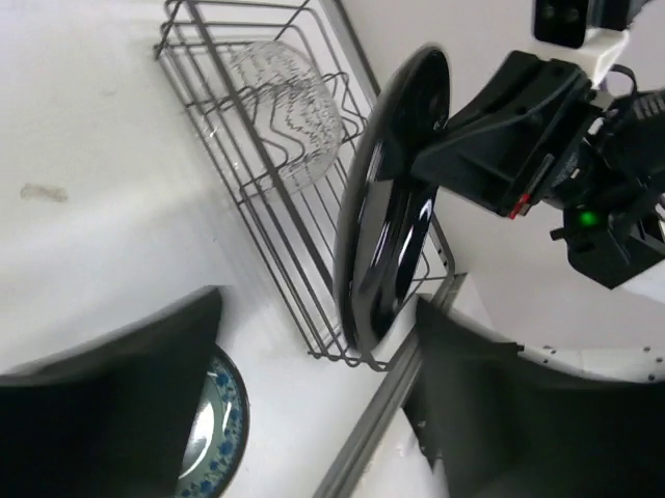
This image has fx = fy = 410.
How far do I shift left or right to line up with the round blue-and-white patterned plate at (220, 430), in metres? 0.096 m to the left, approximately.
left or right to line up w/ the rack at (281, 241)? Left, as far as I can tell.
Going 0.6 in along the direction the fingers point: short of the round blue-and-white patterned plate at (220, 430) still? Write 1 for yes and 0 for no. 1
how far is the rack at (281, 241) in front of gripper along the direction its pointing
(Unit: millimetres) 238 mm from the fingertips.
